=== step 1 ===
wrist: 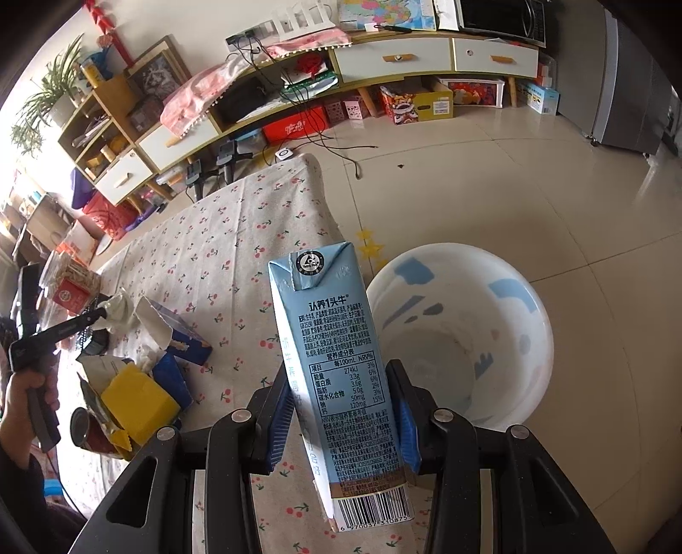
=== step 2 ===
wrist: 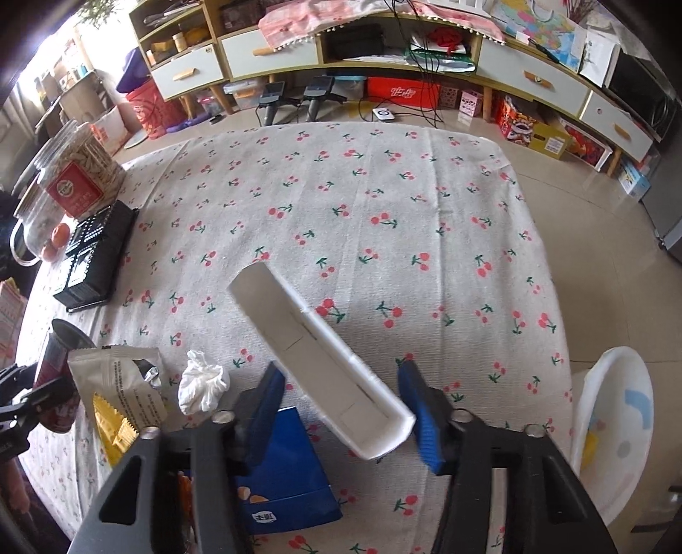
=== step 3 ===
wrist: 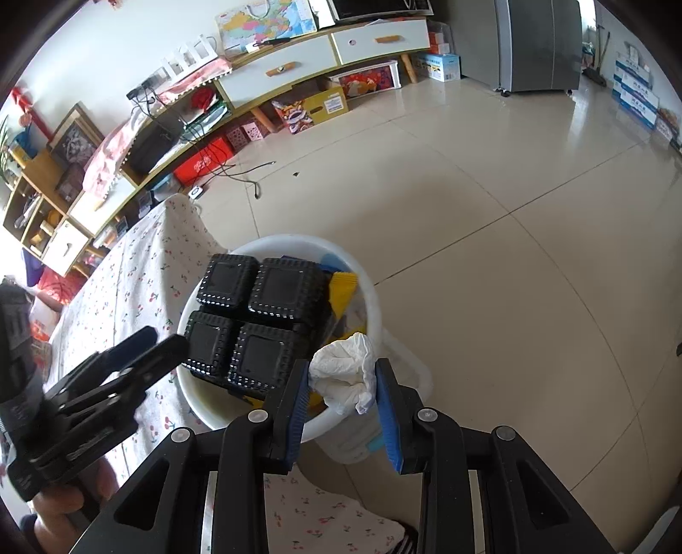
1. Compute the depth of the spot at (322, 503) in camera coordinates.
25.3 cm
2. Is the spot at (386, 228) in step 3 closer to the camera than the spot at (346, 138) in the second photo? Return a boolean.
false
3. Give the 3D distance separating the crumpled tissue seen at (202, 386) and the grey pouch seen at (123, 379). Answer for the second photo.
5.2 cm
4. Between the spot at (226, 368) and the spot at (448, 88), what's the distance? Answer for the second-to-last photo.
114.4 cm
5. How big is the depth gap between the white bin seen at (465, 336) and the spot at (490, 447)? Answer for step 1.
28.3 cm
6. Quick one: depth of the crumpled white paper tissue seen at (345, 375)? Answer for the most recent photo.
11.2 cm
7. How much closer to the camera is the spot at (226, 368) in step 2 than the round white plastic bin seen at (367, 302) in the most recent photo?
4.5 cm
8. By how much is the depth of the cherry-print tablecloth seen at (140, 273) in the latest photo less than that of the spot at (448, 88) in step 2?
43.3 cm
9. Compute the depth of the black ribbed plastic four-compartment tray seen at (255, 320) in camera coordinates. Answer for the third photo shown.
19.4 cm
